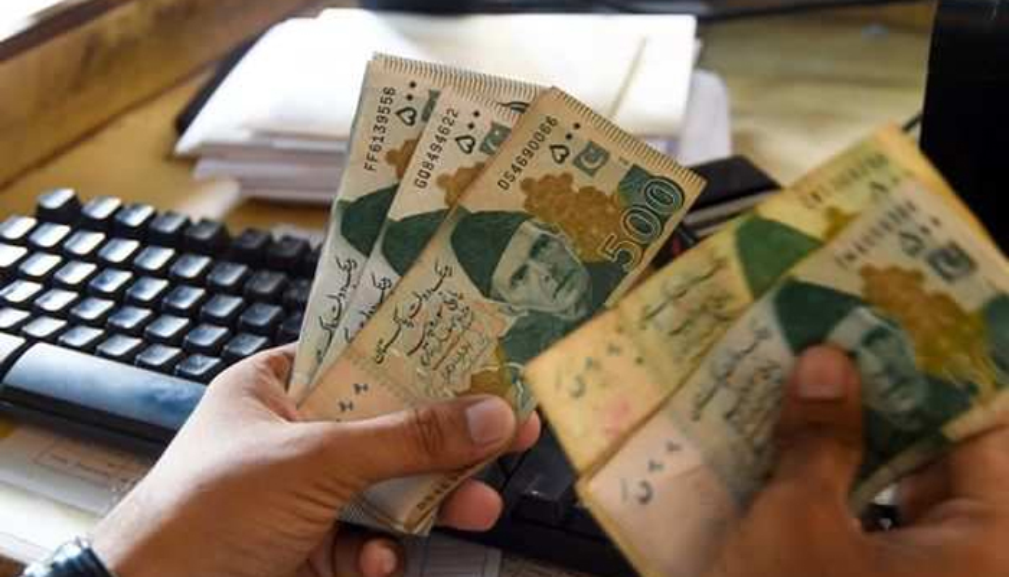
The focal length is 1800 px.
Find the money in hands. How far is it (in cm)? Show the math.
Location: (503, 280)
Endpoints: (356, 509), (633, 137)
Size in the image = sqrt((633 - 356)**2 + (509 - 137)**2) = 464 px
Actual size ~ 14.7 cm
Depth = focal length * actual size / size in the image = 1800 * 14.7 / 464 = 57.0 cm
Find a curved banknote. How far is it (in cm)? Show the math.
Location: (708, 297)
Endpoints: (552, 419), (907, 142)
Size in the image = sqrt((907 - 552)**2 + (419 - 142)**2) = 450 px
Actual size ~ 12.5 cm
Depth = focal length * actual size / size in the image = 1800 * 12.5 / 450 = 50.0 cm
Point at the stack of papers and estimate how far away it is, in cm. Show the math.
Location: (336, 48)
Endpoints: (193, 121), (712, 78)
Size in the image = sqrt((712 - 193)**2 + (121 - 78)**2) = 521 px
Actual size ~ 24.3 cm
Depth = focal length * actual size / size in the image = 1800 * 24.3 / 521 = 84.0 cm
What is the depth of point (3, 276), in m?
0.724
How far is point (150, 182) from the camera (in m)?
0.843
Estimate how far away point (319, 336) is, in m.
0.603
